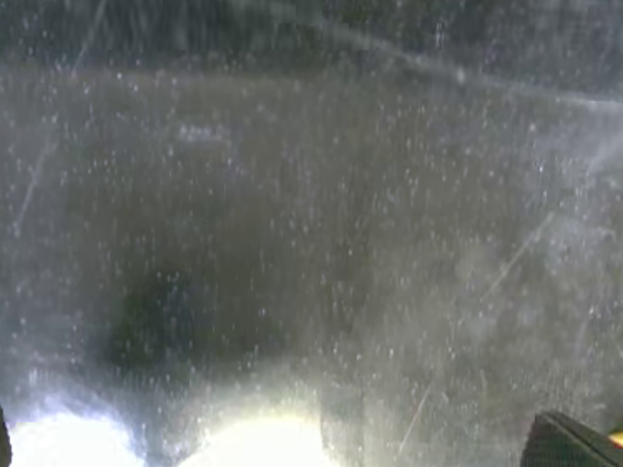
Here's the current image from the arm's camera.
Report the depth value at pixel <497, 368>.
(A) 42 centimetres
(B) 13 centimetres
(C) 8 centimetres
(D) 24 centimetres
(D)

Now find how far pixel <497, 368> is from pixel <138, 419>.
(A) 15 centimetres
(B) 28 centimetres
(A)

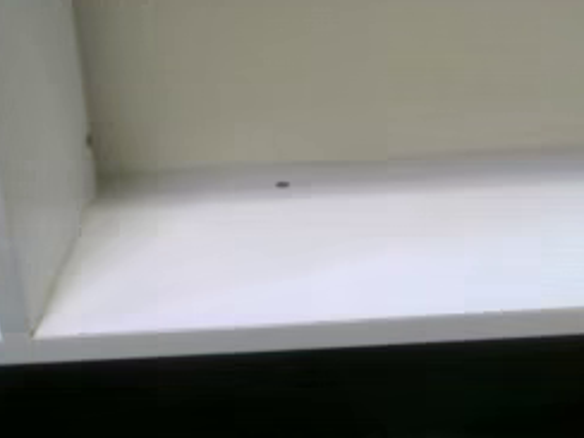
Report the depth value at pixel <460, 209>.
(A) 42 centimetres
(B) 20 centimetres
(A)

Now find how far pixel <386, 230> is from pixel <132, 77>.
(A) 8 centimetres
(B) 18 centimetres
(B)

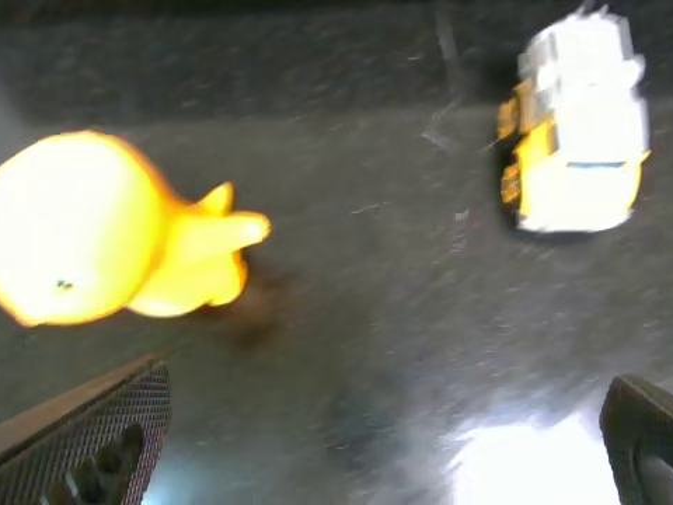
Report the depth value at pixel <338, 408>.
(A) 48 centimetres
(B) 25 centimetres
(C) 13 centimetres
(B)

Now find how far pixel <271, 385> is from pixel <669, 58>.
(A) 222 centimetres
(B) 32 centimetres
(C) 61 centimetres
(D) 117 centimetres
(B)

